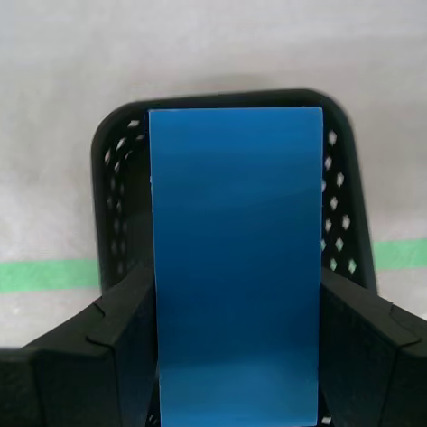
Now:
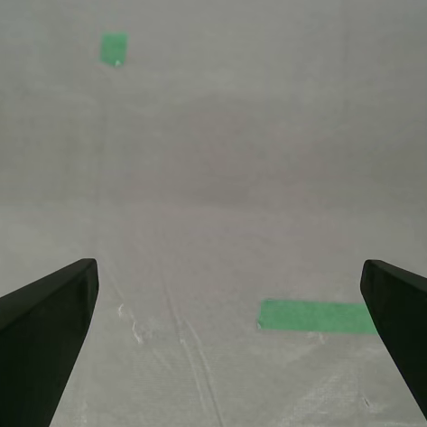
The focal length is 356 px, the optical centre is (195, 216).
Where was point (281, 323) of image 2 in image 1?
out of view
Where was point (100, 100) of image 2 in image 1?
out of view
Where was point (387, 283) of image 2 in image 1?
on the gripper
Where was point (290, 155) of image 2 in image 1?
out of view
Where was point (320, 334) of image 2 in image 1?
out of view
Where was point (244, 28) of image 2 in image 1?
out of view
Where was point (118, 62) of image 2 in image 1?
out of view
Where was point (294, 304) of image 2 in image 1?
out of view
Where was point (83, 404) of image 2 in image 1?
out of view
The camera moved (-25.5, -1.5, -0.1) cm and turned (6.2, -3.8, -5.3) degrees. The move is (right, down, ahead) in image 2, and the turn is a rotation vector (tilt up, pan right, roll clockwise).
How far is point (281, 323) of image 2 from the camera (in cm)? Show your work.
Same point in image 1: out of view, so can't triangulate
Estimated depth ≈ 21.6 cm
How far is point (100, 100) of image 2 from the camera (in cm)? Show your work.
Same point in image 1: out of view, so can't triangulate
Estimated depth ≈ 24.1 cm
